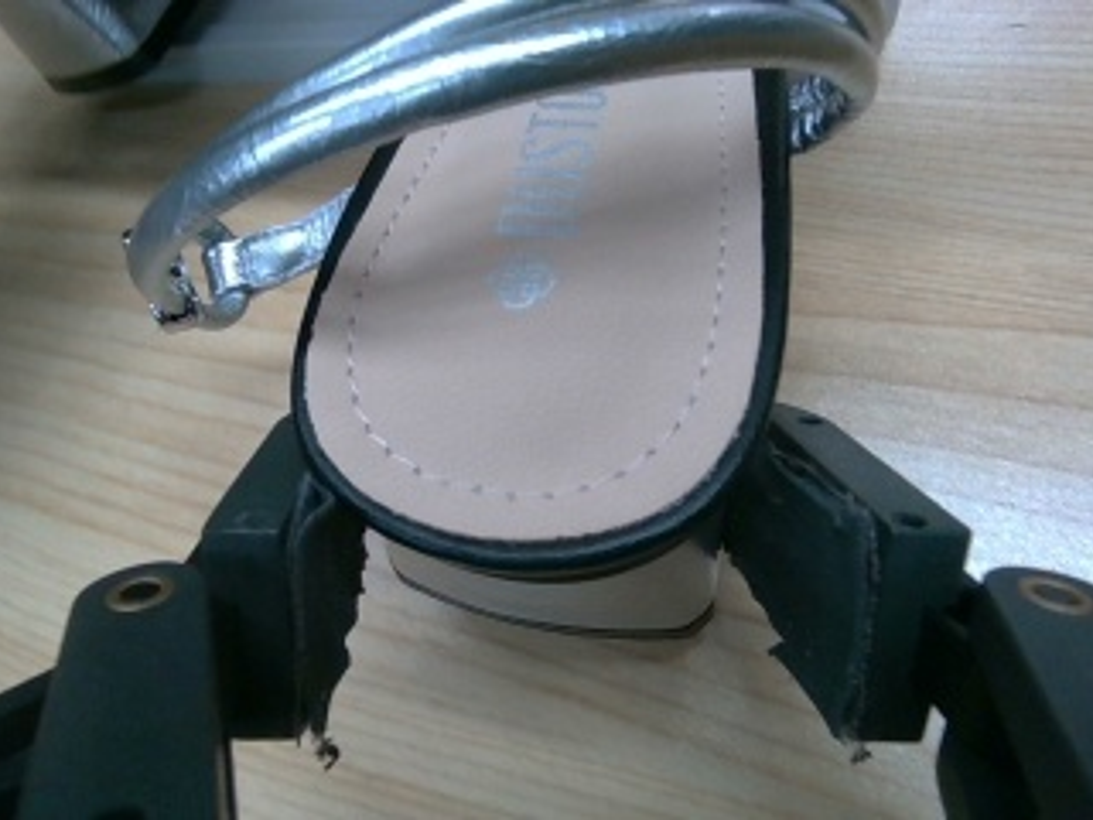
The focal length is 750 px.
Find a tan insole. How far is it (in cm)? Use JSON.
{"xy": [531, 350], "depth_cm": 8.0}
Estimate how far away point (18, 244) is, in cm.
21.1
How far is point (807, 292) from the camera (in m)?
0.138
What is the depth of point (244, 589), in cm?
6.8
